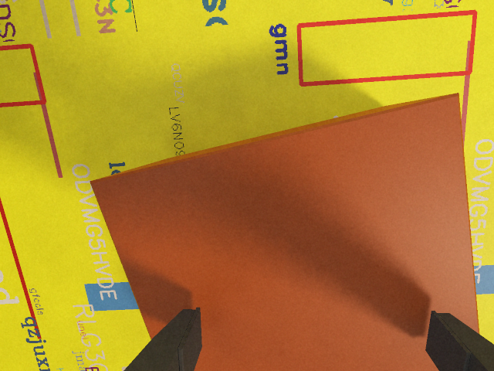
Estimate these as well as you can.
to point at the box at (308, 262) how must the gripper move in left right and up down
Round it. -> I'd say 0.00 metres left and 0.02 metres up.
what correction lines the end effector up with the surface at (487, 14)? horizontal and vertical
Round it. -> 0.08 metres right and 0.11 metres up, then it's aligned.
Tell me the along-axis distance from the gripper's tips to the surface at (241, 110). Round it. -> 0.07 metres along the approach axis.
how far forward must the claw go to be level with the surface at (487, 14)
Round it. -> 0.07 metres in the pointing direction.
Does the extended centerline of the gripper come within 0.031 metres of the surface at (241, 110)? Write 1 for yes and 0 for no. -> 0
